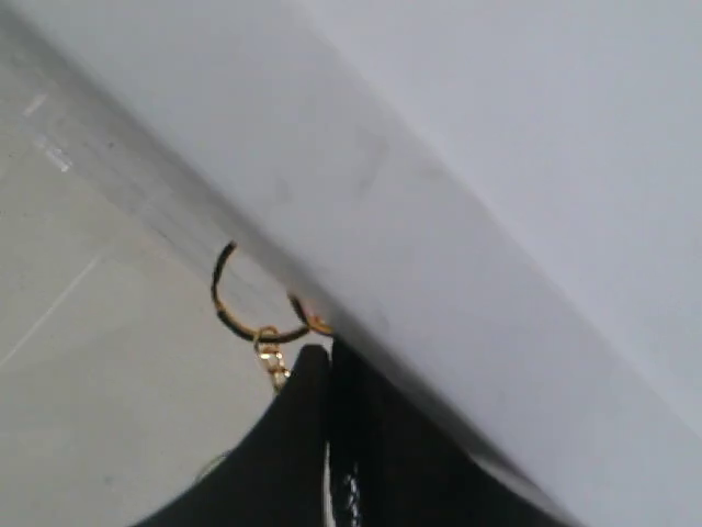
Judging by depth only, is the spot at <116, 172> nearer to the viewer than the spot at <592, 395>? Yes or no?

No.

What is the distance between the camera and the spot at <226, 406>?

28.8 cm.

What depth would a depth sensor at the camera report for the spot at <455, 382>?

6.0 cm.

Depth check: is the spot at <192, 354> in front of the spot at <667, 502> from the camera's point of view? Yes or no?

No.

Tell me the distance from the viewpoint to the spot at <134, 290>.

27.3 cm.

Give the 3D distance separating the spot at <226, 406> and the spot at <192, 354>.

3.4 cm.

